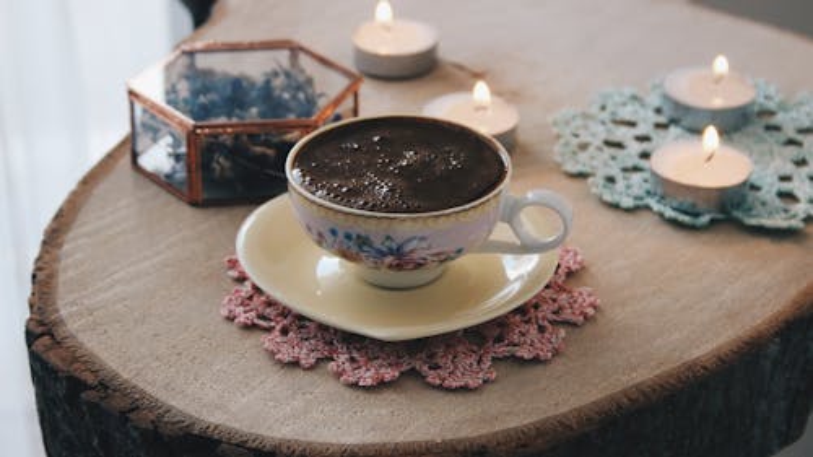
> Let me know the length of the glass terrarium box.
9.2 cm
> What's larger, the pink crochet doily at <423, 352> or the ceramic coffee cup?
the pink crochet doily
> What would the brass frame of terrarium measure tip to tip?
8.9 cm
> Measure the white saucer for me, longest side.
10.5 cm
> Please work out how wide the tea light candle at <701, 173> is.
3.8 cm
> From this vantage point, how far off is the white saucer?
61.5 cm
